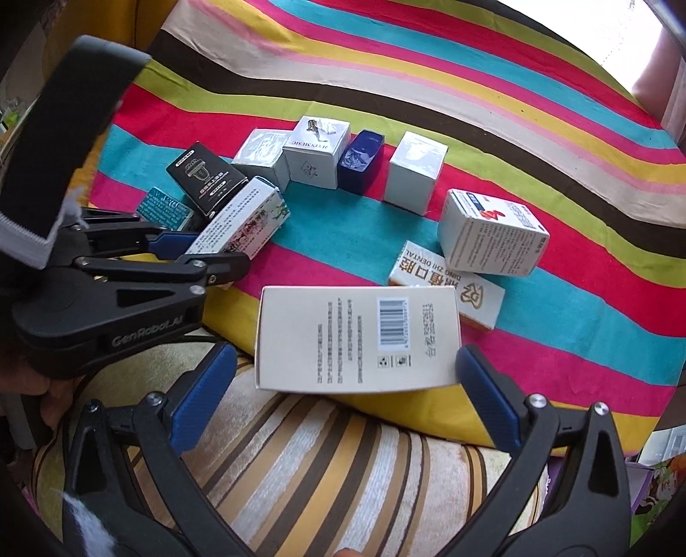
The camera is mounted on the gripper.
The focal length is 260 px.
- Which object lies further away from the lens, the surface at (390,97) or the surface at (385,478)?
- The surface at (390,97).
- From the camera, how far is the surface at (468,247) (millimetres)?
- 146 millimetres.
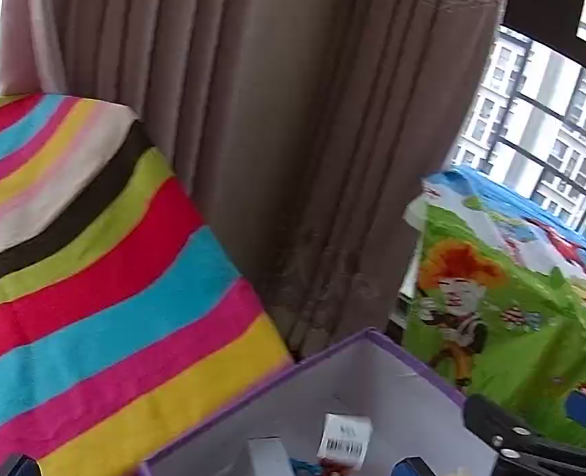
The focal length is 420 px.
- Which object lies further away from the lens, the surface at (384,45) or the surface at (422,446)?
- The surface at (384,45).
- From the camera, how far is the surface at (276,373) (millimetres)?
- 363 millimetres.
